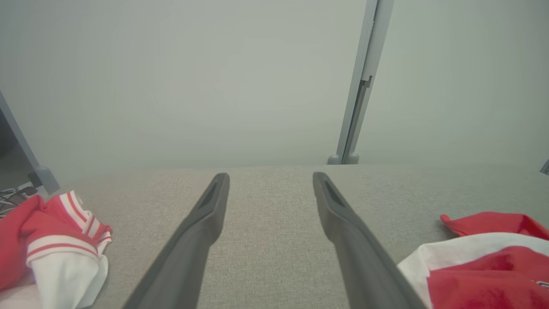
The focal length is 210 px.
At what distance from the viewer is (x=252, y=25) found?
20.63 inches

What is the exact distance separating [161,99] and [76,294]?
20.67 inches

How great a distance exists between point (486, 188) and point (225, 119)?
0.633 metres

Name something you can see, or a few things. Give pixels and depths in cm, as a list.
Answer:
- garment (484, 258): 19.6 cm

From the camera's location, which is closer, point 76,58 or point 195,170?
point 195,170

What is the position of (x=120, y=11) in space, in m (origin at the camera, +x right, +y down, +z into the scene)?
(-0.363, -0.359, 0.468)

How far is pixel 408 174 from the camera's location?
418 millimetres

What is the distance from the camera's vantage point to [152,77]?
1.803ft

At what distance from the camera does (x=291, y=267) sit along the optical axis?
227 mm

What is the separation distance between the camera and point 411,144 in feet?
2.505

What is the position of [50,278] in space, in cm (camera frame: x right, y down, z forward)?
(-18.3, 9.3, 15.8)

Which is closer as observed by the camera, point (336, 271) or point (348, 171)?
point (336, 271)

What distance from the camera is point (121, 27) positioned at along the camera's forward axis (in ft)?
1.589

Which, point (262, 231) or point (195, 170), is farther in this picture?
point (195, 170)

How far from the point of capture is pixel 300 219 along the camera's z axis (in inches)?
11.38

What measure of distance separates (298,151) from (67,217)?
0.595 m

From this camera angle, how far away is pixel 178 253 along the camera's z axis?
0.217 ft

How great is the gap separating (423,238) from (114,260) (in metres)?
0.372
